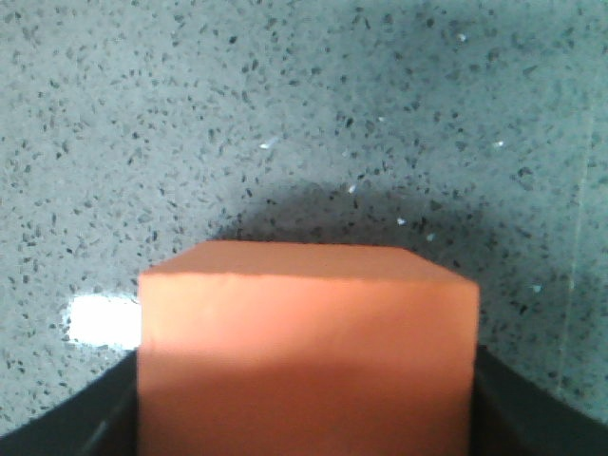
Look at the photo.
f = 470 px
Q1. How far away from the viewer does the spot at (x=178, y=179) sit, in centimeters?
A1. around 14.2 cm

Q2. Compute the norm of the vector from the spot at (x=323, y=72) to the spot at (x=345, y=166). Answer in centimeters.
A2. around 2.9 cm

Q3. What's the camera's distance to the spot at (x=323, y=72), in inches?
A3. around 5.6 in

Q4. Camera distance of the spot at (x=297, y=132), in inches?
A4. around 5.6 in

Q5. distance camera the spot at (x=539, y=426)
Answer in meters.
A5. around 0.066 m

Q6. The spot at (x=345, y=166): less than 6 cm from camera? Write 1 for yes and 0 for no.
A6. 0

